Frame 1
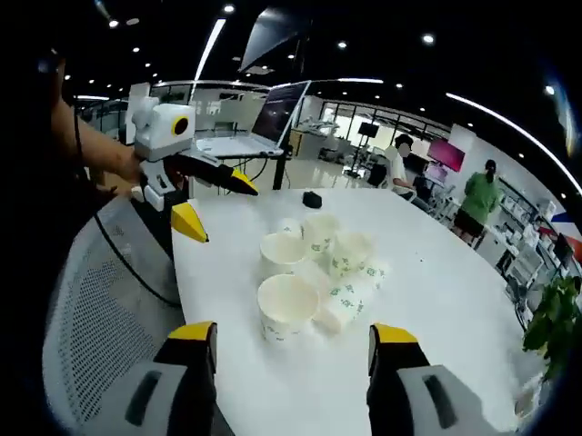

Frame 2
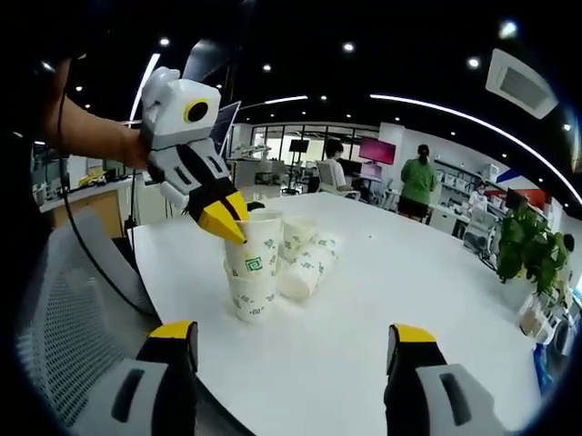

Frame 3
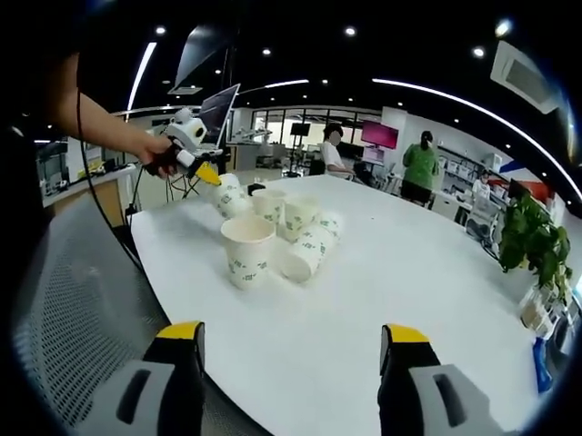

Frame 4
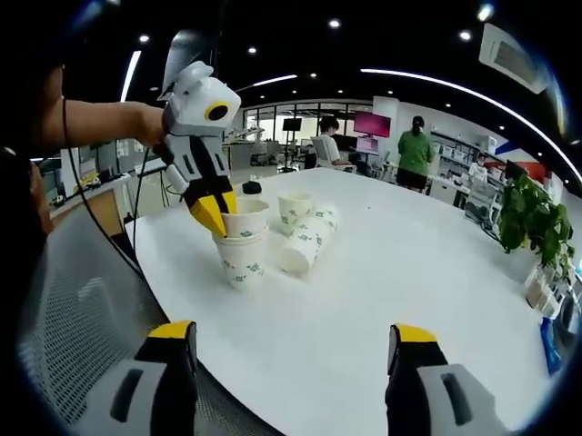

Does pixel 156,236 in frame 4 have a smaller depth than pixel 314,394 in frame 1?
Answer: No.
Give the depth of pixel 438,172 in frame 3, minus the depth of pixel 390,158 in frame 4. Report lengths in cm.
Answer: -231.8 cm.
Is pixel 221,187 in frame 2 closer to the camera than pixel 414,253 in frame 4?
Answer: Yes.
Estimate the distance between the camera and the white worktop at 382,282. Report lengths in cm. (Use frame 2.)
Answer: Approx. 37.3 cm.
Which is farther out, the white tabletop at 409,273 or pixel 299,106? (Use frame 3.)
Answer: Pixel 299,106.
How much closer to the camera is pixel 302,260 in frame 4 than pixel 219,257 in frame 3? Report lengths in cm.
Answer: 5.5 cm.
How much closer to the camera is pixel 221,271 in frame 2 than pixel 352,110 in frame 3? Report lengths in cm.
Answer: 426.6 cm.
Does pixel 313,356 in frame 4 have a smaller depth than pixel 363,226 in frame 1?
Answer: Yes.
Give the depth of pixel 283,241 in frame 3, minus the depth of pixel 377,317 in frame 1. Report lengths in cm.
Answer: 10.9 cm.
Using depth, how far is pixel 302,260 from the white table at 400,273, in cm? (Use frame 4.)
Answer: Approx. 19.3 cm.
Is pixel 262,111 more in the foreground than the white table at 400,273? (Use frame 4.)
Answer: No.
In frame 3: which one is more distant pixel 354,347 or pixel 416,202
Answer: Pixel 416,202.
